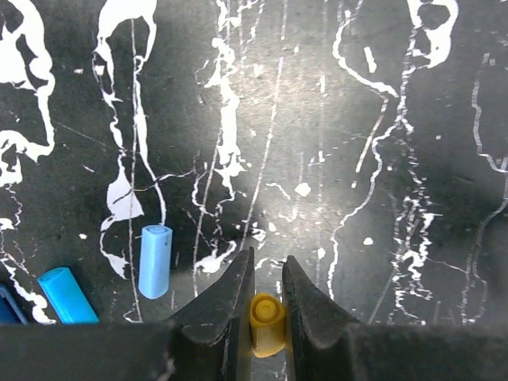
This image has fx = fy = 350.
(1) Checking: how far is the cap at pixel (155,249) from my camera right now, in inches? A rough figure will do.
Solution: Roughly 6 inches.
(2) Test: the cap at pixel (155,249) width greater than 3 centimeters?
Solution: no
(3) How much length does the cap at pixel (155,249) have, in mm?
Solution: That's around 32 millimeters.
